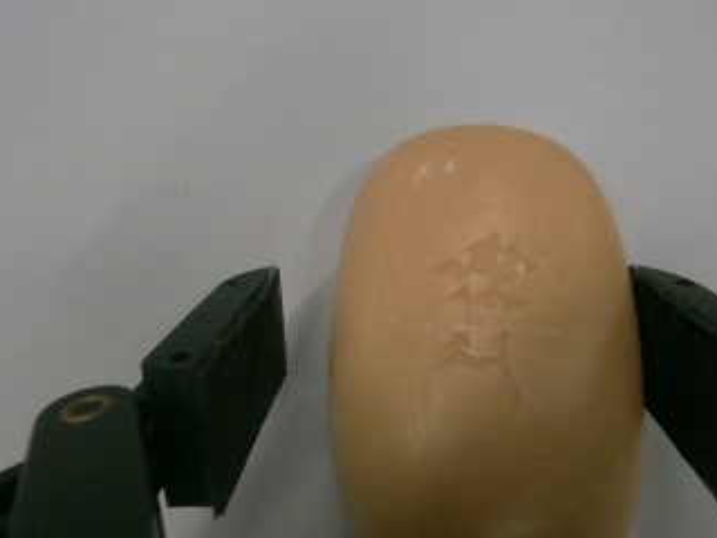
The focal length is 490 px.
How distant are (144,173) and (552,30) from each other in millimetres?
117

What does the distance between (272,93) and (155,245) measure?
5.1cm

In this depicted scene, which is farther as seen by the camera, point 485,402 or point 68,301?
point 68,301

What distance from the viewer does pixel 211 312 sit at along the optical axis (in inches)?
3.08

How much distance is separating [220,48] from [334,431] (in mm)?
116

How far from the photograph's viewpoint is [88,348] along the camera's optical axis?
0.118 metres

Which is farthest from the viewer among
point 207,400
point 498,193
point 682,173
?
point 682,173

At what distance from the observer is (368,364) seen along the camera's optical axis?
0.086 m

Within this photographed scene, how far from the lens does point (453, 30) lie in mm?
135

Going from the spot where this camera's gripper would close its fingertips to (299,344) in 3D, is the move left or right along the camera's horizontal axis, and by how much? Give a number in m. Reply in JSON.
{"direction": "left", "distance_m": 0.032}

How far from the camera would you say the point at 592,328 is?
0.081 metres

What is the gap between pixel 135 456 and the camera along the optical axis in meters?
0.057

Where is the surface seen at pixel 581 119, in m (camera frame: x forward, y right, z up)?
(0.121, 0.058, 0.039)

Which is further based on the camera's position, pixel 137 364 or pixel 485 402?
pixel 137 364

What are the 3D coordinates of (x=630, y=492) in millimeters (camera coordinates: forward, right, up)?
(69, 41, -33)

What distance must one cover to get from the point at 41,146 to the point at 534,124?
0.132 metres

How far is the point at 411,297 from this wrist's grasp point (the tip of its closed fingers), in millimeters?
28

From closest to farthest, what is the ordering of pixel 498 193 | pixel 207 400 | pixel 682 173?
pixel 207 400 → pixel 498 193 → pixel 682 173

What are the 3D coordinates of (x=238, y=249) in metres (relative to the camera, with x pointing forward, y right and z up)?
(0.121, -0.029, 0.005)

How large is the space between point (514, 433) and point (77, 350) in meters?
0.100

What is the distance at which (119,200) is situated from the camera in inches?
5.13

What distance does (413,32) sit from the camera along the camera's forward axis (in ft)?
0.447

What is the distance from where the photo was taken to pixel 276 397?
4.27 inches

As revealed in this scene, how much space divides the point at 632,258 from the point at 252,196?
0.307 ft

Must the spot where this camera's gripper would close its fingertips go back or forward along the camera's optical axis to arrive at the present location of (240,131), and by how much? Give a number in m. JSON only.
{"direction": "forward", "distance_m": 0.020}

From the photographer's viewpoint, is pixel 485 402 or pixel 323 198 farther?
pixel 323 198

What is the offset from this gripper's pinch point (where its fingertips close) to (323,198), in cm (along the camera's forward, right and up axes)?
(1.1, -2.8, 2.5)
